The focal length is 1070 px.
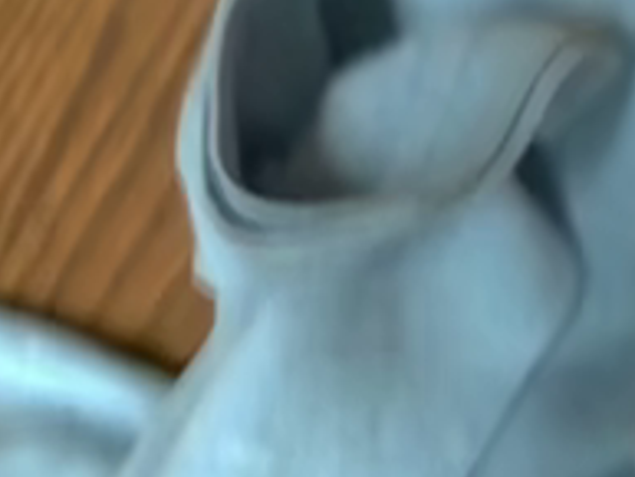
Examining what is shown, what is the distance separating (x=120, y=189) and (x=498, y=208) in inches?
3.36

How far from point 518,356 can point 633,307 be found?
0.018 metres

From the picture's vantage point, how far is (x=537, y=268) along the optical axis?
140 mm

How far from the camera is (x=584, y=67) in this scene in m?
0.134

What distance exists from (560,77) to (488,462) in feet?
0.177

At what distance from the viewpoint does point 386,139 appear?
0.475ft

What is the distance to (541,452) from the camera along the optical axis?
6.00 inches

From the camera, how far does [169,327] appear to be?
20.0 centimetres

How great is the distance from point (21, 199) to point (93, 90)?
3.2 centimetres

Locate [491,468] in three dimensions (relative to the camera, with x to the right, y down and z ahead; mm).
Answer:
(24, 31, 152)

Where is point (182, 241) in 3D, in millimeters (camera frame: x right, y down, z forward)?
(-25, 0, 193)

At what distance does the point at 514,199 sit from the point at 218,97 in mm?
42

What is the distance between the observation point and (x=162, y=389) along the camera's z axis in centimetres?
20.1

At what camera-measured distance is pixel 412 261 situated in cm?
14.2

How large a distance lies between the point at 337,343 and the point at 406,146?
0.028 m

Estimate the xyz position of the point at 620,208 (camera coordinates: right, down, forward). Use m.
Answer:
(0.040, -0.004, 0.144)

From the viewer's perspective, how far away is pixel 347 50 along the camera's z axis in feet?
0.498

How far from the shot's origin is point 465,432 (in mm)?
146
